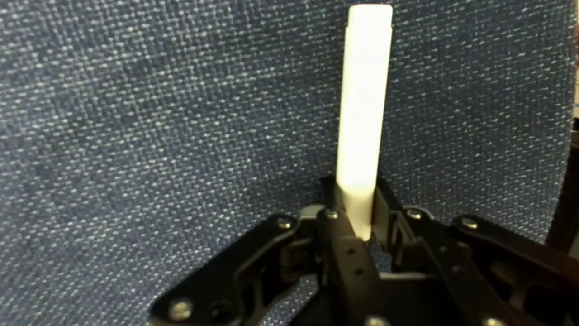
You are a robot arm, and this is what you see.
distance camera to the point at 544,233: 195 mm
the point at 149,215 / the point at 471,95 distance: 167 mm
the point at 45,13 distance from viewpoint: 129 mm
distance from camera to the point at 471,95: 159 mm
